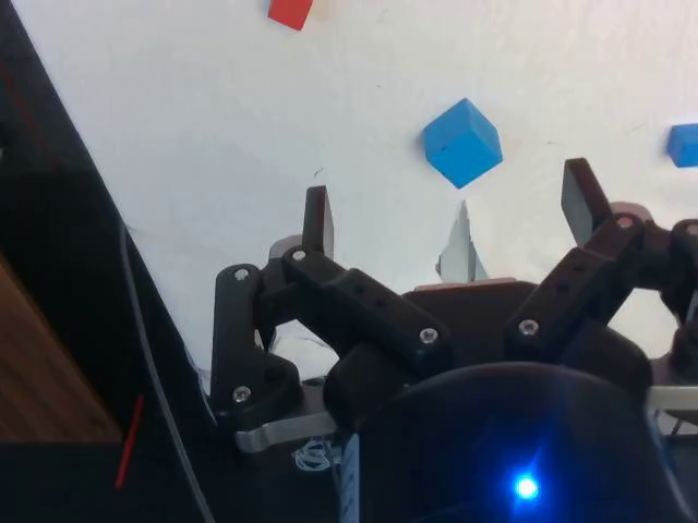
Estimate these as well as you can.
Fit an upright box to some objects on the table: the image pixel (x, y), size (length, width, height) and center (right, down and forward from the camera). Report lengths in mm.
1. blue cube: [461, 143]; [53, 51, 53]; [103, -111, 604] mm

